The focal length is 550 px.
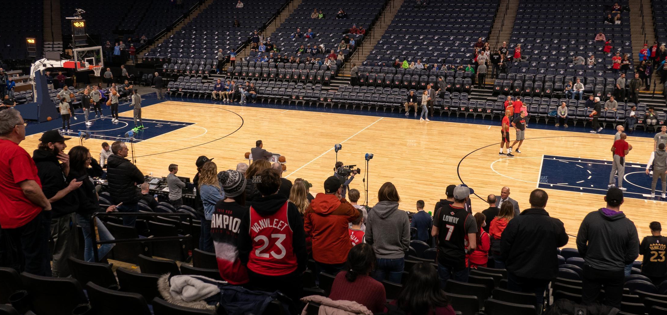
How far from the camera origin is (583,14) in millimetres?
29495

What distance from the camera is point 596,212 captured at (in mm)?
5803

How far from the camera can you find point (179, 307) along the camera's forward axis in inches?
149

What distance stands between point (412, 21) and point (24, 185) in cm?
2975

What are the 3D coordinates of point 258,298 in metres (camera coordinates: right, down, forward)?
(-0.57, 1.07, 4.13)

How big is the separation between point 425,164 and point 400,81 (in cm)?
1106

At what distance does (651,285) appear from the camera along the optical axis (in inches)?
283

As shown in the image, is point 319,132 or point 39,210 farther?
point 319,132

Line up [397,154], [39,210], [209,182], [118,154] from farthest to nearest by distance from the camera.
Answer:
[397,154]
[118,154]
[209,182]
[39,210]

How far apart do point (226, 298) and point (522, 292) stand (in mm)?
3104

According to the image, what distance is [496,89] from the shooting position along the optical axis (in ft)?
84.7

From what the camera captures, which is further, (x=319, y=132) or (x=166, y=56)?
(x=166, y=56)

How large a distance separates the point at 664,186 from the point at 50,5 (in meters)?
40.9

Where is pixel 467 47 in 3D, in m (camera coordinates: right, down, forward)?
(7.14, -5.91, 29.16)

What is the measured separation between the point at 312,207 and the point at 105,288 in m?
2.16

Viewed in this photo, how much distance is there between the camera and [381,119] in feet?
80.8

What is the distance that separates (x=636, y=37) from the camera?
94.0 feet

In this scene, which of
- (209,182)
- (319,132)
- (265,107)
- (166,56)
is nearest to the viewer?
(209,182)

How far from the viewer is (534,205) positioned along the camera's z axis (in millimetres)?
5743

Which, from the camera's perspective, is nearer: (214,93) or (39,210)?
(39,210)

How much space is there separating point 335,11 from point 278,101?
9.03m

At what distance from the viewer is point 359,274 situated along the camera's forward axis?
419 centimetres

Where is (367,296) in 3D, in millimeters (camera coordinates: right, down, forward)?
(258, 1054, 4130)
